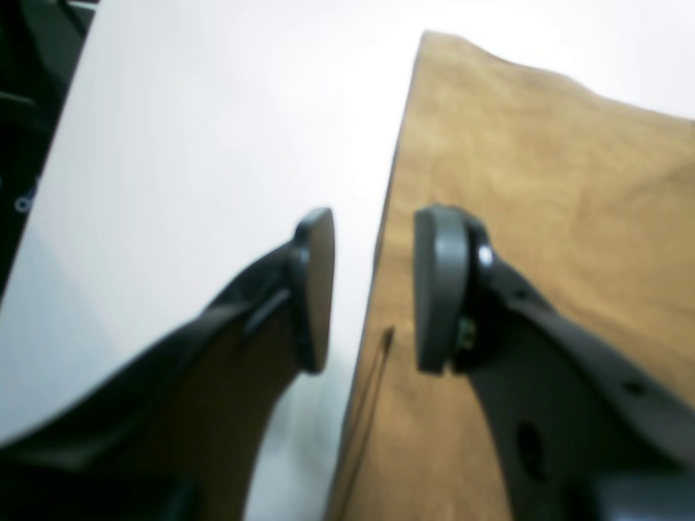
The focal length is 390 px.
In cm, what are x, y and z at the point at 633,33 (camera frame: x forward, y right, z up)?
(21.1, 16.4, 13.1)

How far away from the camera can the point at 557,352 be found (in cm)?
6.4

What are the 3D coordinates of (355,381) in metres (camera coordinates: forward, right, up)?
(0.200, 0.005, -0.062)

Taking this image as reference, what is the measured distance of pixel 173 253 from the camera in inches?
8.45

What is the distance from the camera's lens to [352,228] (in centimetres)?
21.0

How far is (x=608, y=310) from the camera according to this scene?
7.74 inches

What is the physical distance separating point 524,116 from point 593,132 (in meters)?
0.039

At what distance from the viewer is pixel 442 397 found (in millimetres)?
197

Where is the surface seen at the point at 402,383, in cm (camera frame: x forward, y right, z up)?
(19.9, 2.8, -6.3)

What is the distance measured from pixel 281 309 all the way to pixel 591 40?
9.44 inches

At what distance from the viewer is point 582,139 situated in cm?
20.7

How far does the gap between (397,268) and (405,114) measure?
0.279ft

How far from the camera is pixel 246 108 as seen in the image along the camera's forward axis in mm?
221

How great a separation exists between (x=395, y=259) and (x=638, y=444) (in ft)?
0.530

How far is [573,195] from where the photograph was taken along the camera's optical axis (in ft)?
0.670

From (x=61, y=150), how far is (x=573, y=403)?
0.265 metres

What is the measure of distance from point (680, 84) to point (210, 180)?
10.55 inches

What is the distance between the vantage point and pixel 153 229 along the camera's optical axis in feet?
0.711
